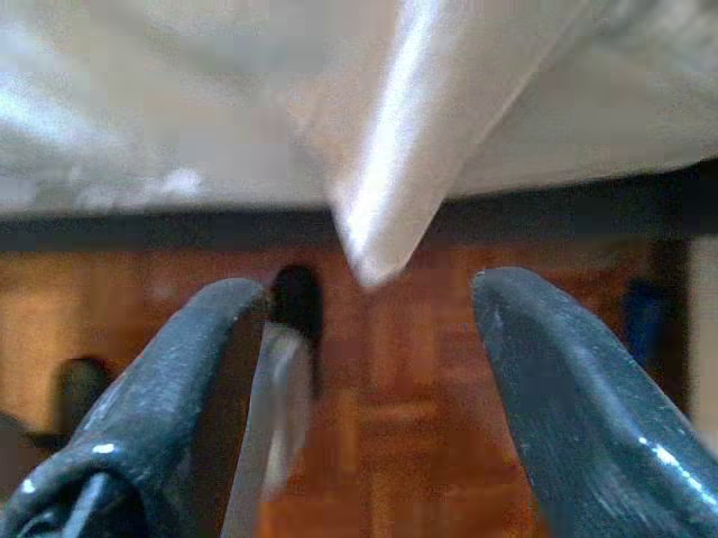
For the point at (421, 443) and the point at (255, 313), which is farther from the camera?
[A] the point at (255, 313)
[B] the point at (421, 443)
Answer: B
How far is the point at (535, 470) to the point at (421, 443)?
[A] 1.136 m
[B] 0.685 m
Answer: B
Which lies at a shorter distance from the camera: the point at (512, 322) or the point at (55, 52)?
[A] the point at (512, 322)
[B] the point at (55, 52)
Answer: A
how far away is the point at (143, 193) from the camera in this shot
[A] 0.216 m
[B] 0.148 m
[C] 0.101 m
Answer: A
the depth at the point at (533, 456)?
[A] 0.052 m
[B] 0.105 m
[C] 0.074 m
Answer: C
i need the depth for the point at (535, 470)
[A] 0.073 m
[B] 0.034 m
[C] 0.158 m
[D] 0.016 m
Answer: A
How much distance lies between the point at (143, 193) and the point at (512, 322), point to point?
[A] 0.096 m
[B] 0.192 m
[C] 0.024 m
[D] 0.048 m
Answer: B
